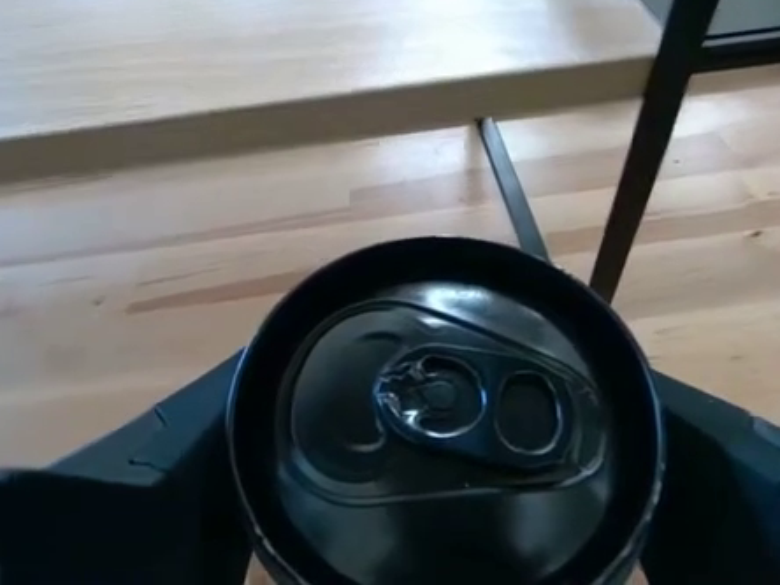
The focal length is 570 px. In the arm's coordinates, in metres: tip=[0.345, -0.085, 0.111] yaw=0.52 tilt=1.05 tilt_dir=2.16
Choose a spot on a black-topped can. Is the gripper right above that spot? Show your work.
Black-topped can: pixel (443, 397)
Where the gripper would land: (445, 366)
Gap right in the image ≈ -0.001 m
Gap up in the image ≈ -0.018 m
Image right, in the arm's axes = (cos(yaw), sin(yaw)) = (cos(0.52), sin(0.52)) = (0.868, 0.497)
Image up, in the arm's axes = (-sin(yaw), cos(yaw)) = (-0.497, 0.868)
Move = gap right × image right + gap up × image up = -0.001 × (0.868, 0.497) + (-0.018) × (-0.497, 0.868) = (0.008, -0.016) m
Goal = tip + move = (0.345, -0.085) + (0.008, -0.016) = (0.353, -0.101) m
Distance to move = √(0.008² + (-0.016)²) = 0.018 m
Lined up (within 0.02 m)? 0.018 < 0.02, so yes
